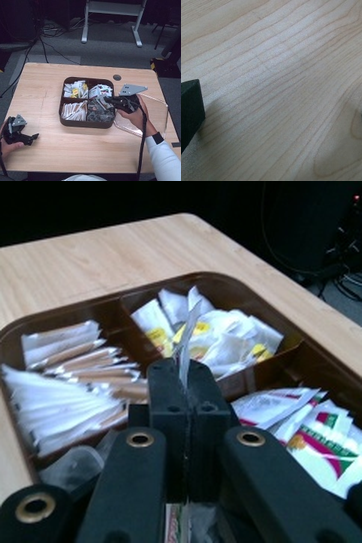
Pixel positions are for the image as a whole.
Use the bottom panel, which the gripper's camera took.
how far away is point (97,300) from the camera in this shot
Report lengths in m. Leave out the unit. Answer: 0.300
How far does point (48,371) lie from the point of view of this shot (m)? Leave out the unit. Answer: 0.262
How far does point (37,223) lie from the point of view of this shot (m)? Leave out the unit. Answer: 1.084
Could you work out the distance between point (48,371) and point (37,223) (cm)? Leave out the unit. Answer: 103.1
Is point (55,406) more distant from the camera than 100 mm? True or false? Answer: true
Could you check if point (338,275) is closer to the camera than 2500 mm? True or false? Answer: true
